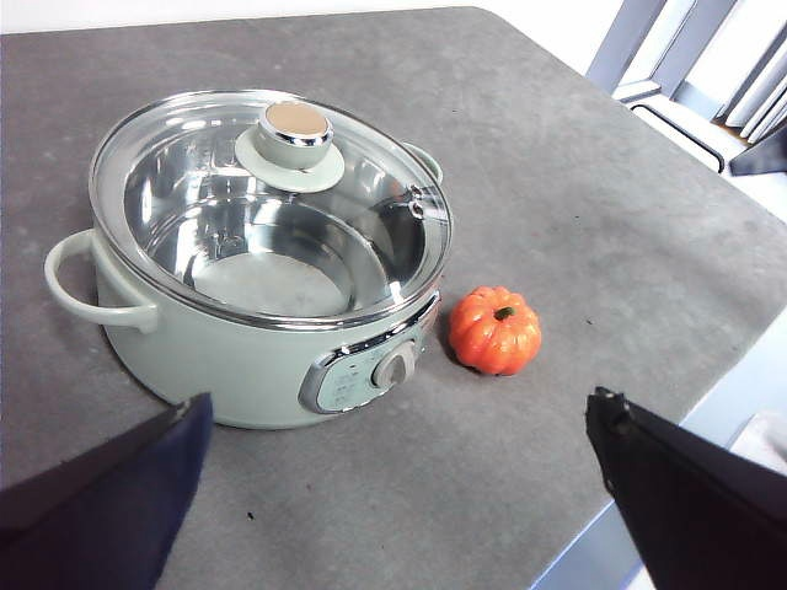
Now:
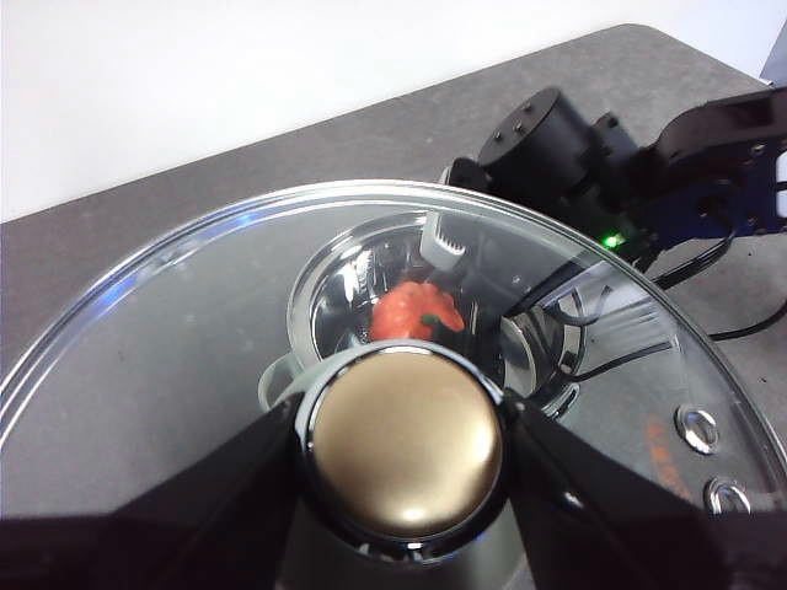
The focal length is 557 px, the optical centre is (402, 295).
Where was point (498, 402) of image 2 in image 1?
moved
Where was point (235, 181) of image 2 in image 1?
[30, 68]
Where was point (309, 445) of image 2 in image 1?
moved
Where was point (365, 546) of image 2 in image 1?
moved
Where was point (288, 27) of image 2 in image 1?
out of view
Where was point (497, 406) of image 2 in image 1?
moved
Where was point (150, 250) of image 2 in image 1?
out of view
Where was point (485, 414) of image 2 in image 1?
moved
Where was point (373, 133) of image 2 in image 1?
[212, 48]
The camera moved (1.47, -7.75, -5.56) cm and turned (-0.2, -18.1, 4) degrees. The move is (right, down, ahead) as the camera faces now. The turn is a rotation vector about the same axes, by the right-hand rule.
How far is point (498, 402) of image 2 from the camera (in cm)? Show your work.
Match in image 1: it moved, so can't triangulate
Estimated depth ~ 11.8 cm
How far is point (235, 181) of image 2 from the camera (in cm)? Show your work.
Match in image 1: (30, 68)
Lens distortion: small
Corrected for the turn = (30, 68) rotated by (0.2, 18.1, -4) degrees = (234, 115)
Parallax in y = 115 - 181 = -66 px
Pixels from centre = 115 - 295 = -180 px
Depth = (focal length * move down - pixels from centre * move ahead) / parallax = (557 * (-7.75) - (-180) * (-5.56)) / (-66) = (-4316.75 - 1000.8) / (-66) = -5317.55 / (-66) = 80.6 cm
